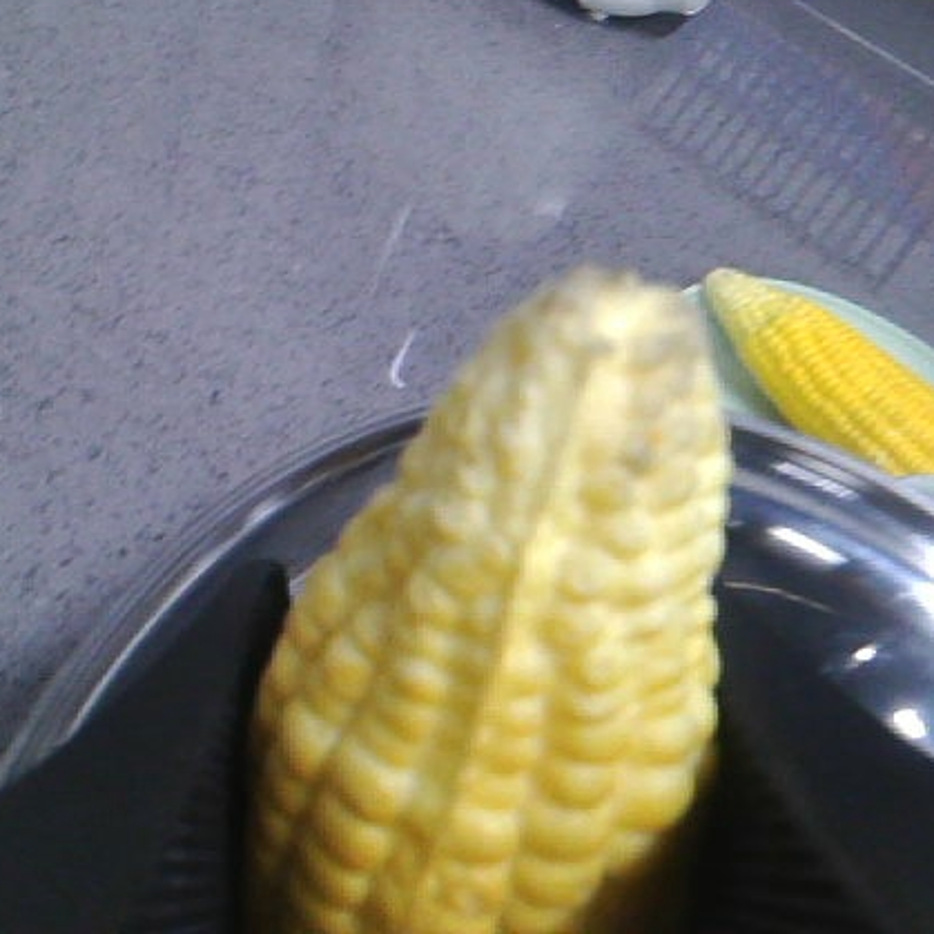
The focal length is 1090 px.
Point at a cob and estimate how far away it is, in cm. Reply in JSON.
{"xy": [487, 721], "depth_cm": 7.8}
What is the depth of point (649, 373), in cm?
7.9
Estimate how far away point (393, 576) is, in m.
0.083
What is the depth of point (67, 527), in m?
0.315
